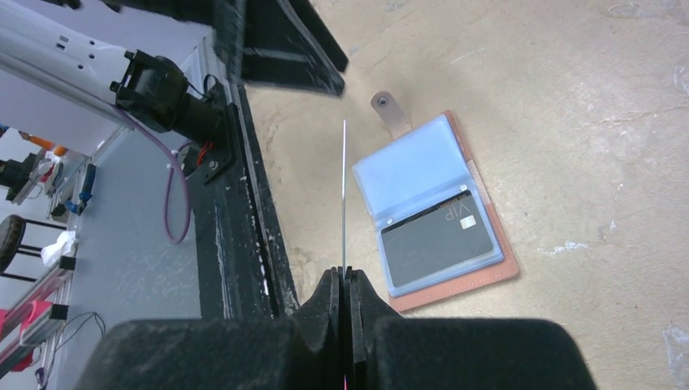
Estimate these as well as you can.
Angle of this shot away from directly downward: 42 degrees
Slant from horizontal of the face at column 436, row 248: 1 degree
